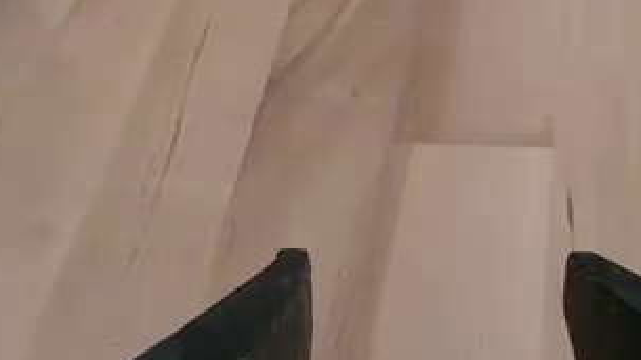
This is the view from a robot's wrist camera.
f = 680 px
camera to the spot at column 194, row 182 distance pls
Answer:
21.5 cm.
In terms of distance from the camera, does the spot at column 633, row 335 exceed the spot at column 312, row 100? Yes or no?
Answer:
No.
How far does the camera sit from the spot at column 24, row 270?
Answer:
21.5 cm.
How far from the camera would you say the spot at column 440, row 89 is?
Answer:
20.8 cm.
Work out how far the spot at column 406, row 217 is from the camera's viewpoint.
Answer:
18.9 cm.
